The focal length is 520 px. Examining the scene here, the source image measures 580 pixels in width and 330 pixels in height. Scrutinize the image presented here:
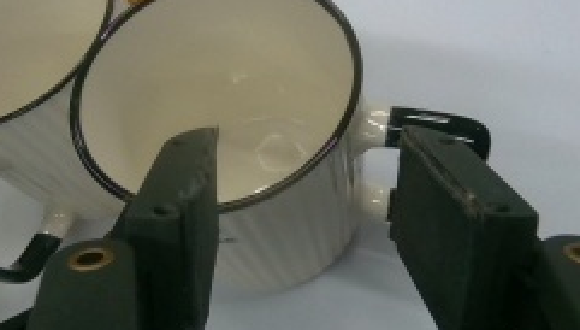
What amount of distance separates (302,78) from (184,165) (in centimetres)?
12.3

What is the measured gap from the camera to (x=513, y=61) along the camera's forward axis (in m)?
0.252

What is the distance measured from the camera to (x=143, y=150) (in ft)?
0.635

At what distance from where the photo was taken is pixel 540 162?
0.751 feet

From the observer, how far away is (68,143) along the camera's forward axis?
7.03 inches

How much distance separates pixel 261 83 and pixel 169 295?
5.93 inches

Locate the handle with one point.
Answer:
[436, 121]

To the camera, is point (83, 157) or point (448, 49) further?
point (448, 49)

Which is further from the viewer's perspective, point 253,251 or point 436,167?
point 253,251

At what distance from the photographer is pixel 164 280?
0.076 m

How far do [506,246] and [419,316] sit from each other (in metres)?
0.146

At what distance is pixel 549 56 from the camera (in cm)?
25.0

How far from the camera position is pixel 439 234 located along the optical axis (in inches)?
3.33

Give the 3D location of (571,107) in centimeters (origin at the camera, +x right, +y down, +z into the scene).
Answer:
(12.5, -2.6, 23.8)

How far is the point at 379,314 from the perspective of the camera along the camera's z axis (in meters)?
0.212

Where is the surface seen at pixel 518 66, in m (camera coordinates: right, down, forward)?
(0.108, -0.047, 0.250)

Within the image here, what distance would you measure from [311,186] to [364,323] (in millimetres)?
91

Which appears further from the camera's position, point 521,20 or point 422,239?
point 521,20
